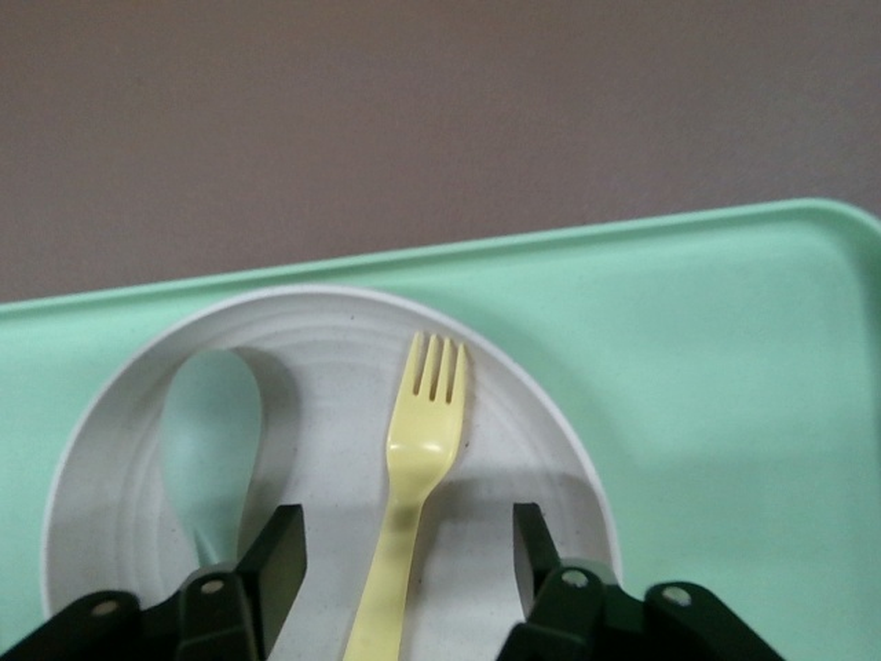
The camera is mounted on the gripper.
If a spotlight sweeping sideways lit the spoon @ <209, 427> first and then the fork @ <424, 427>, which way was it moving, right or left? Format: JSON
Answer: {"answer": "right"}
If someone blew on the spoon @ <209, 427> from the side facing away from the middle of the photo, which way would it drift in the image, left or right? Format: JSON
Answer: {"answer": "right"}
